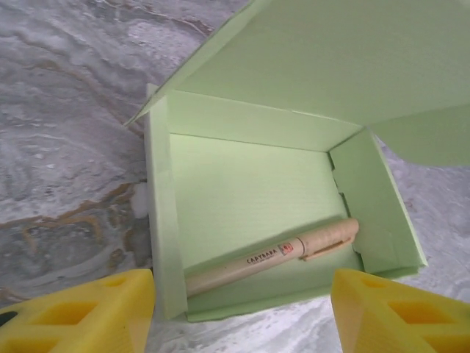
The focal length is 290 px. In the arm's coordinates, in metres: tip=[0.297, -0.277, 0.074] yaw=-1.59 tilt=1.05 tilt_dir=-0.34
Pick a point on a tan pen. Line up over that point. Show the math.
Tan pen: pixel (272, 255)
Going straight down, the gripper lands at: (188, 302)
Gap right in the image: about 0.045 m
Gap up in the image: about 0.026 m
Image right, in the arm's axes = (cos(yaw), sin(yaw)) = (cos(-1.59), sin(-1.59)) = (-0.019, -1.000)
Image up, in the arm's axes = (-sin(yaw), cos(yaw)) = (1.000, -0.019)
Move = gap right * image right + gap up * image up = 0.045 * (-0.019, -1.000) + 0.026 * (1.000, -0.019) = (0.025, -0.045) m
New position = tip + move = (0.297, -0.277) + (0.025, -0.045) = (0.322, -0.322) m
Distance to move = sqrt(0.025^2 + (-0.045)^2) = 0.051 m
Lined up to begin with (within 0.02 m)? 0.051 >= 0.02, so no
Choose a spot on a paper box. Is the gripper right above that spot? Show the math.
Paper box: pixel (250, 184)
Going straight down, the gripper lands at: (188, 302)
Gap right in the image: about 0.035 m
Gap up in the image: about 0.072 m
Image right, in the arm's axes = (cos(yaw), sin(yaw)) = (cos(-1.59), sin(-1.59)) = (-0.019, -1.000)
Image up, in the arm's axes = (-sin(yaw), cos(yaw)) = (1.000, -0.019)
Move = gap right * image right + gap up * image up = 0.035 * (-0.019, -1.000) + 0.072 * (1.000, -0.019) = (0.071, -0.036) m
New position = tip + move = (0.297, -0.277) + (0.071, -0.036) = (0.368, -0.313) m
Distance to move = sqrt(0.071^2 + (-0.036)^2) = 0.080 m
Lined up (within 0.02 m)? 0.080 >= 0.02, so no
